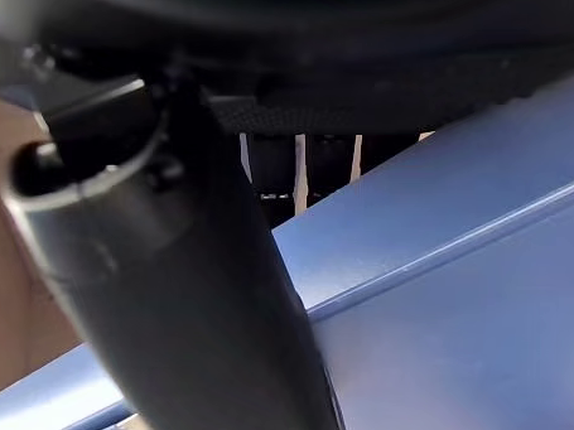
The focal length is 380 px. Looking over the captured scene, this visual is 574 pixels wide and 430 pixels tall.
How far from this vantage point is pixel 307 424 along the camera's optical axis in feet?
0.26

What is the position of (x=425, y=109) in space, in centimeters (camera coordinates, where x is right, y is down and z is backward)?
(2.4, -1.8, -6.6)

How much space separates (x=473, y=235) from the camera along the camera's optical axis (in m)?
0.07

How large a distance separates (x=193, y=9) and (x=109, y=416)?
118 millimetres

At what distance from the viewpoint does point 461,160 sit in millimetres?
81

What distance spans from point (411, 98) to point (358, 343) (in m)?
0.06

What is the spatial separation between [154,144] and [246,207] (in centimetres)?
1.8

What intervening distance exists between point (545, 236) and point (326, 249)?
44 millimetres

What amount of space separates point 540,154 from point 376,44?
0.04 m

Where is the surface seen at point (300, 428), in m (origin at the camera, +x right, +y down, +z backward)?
(0.003, 0.043, -0.078)

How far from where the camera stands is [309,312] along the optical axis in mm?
84

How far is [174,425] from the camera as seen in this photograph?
7.3 cm

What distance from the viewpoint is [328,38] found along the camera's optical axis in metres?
0.05

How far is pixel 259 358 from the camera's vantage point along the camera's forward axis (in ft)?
0.22

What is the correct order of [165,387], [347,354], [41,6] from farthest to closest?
[347,354] > [165,387] > [41,6]

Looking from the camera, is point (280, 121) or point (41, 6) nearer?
point (41, 6)

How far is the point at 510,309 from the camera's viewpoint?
83mm

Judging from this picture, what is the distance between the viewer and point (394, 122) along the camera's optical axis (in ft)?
0.23

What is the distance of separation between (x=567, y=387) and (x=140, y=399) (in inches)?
4.25

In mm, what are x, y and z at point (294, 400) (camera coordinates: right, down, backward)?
(1, 36, -74)

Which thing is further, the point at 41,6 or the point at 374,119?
the point at 374,119

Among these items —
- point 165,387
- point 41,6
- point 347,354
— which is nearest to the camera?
point 41,6

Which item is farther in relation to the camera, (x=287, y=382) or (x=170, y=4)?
(x=287, y=382)
